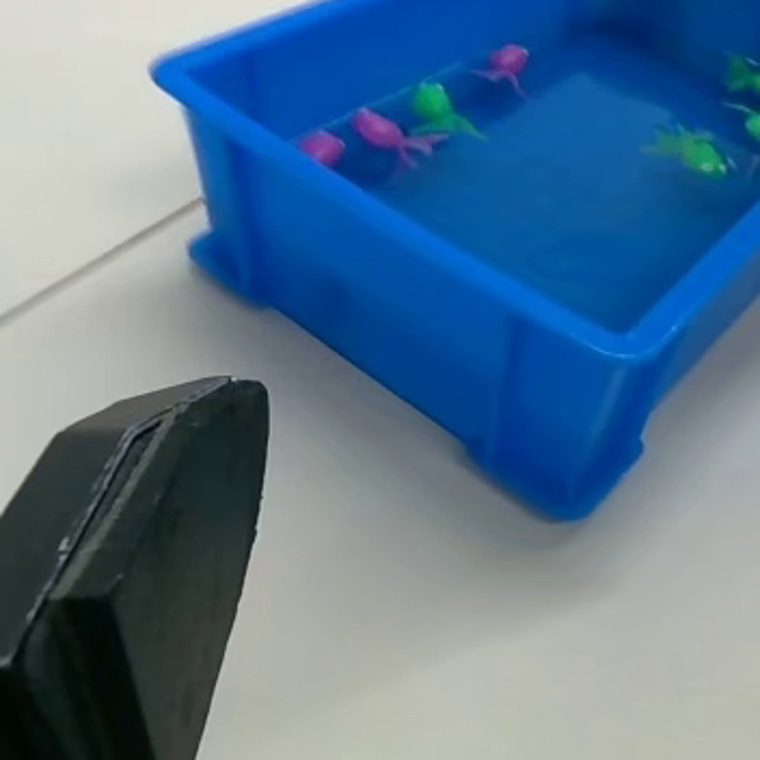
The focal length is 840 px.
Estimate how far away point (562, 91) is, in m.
0.403
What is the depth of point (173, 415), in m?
0.074
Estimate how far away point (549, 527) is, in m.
0.257
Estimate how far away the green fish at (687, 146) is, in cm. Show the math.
Actual span: about 3.8 cm
Opposite edges: (658, 133), (733, 166)
Span in pixels = sqrt((733 - 658)^2 + (166 - 133)^2) = 82 px
Depth = focal length * actual span / span in pixels = 840 * 3.8 / 82 = 38.9 cm
